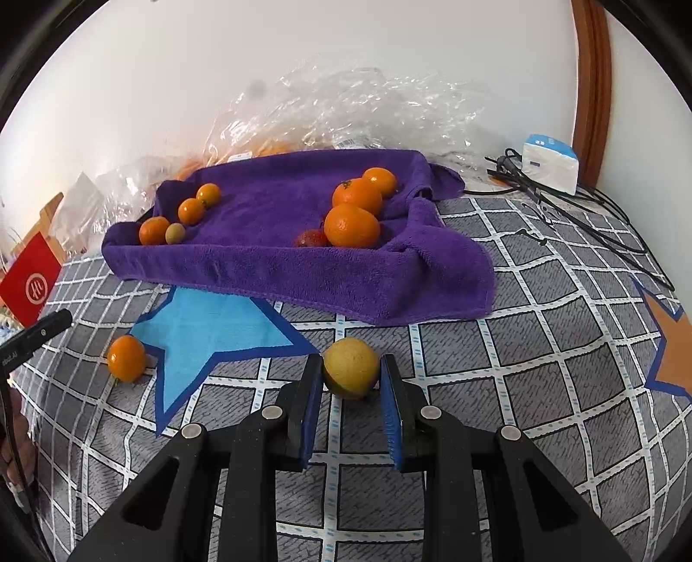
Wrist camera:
How far away does the surface at (183, 198) sit from the point where this was shot? No need to be exact.
Maybe 12 inches.
Which object, the surface at (566, 370) or the surface at (567, 269), has more distance to the camera?
Probably the surface at (567, 269).
Depth estimate for the surface at (499, 244), please. No need to be exact.
The surface at (499, 244) sits about 8 inches away.
what is distance of the surface at (189, 397) to the camera
No need to be exact.
Maybe 5 inches.
What's the distance to the surface at (264, 83) from the camera position? No need to be exact.
About 13 inches.
